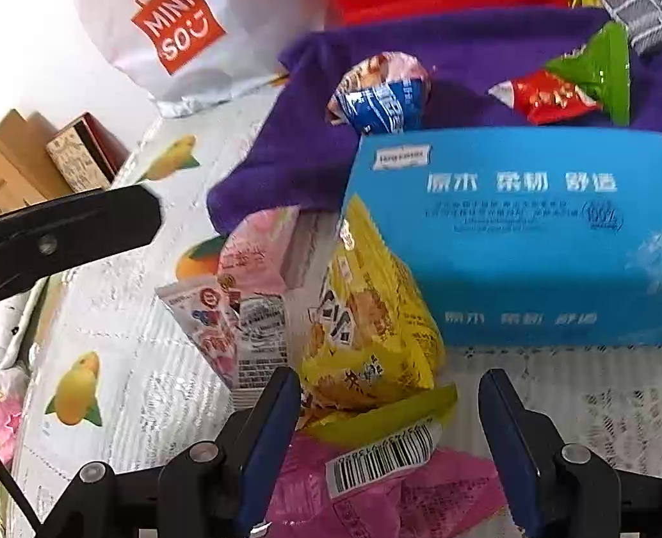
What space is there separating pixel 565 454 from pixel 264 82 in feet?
1.40

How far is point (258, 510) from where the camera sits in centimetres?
7.1

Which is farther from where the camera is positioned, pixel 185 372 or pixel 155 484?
pixel 185 372

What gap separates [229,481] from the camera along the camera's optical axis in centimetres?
6.9

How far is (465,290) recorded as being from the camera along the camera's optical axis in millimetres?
136

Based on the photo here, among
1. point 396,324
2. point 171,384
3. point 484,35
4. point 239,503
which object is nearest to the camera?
point 239,503

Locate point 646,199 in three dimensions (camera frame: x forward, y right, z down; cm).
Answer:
(11.4, 11.9, -2.8)

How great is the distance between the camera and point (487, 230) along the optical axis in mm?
134

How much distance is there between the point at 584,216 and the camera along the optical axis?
121 mm

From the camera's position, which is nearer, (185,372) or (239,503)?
(239,503)

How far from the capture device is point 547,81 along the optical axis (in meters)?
0.21

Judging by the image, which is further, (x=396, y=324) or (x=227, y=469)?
(x=396, y=324)

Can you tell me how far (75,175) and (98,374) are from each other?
656 mm

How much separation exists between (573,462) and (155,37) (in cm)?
47.0

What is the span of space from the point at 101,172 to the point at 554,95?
78.5cm

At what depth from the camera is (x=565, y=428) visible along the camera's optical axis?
0.13 m

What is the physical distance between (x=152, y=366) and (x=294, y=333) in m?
0.12

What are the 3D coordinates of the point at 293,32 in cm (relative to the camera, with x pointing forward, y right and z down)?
(34.7, -4.6, -23.7)

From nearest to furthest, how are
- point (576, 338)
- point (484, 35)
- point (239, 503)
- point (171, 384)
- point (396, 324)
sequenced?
point (239, 503)
point (396, 324)
point (576, 338)
point (171, 384)
point (484, 35)

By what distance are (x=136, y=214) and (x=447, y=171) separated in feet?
0.39

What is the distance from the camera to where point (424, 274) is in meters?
0.14

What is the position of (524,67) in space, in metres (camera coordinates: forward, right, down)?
(0.261, 0.150, -0.166)

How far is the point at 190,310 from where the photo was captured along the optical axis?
19.8 cm
